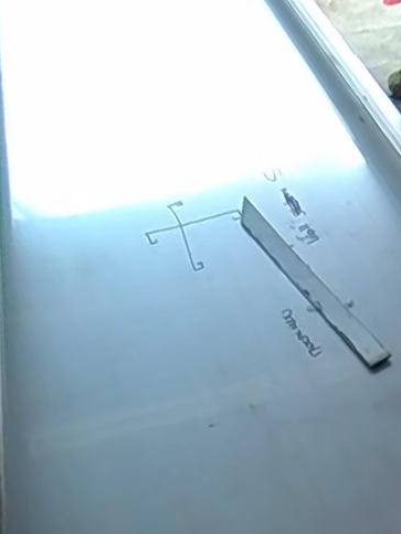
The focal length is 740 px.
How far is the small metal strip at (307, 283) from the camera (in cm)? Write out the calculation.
Edges: (240, 210), (381, 363)
Real size ≈ 17.1 cm
Size in pixels = √((381 − 240)² + (363 − 210)²) = 208 px
Depth = focal length × real size ÷ size in pixels = 740 × 17.1 ÷ 208 = 60.8 cm
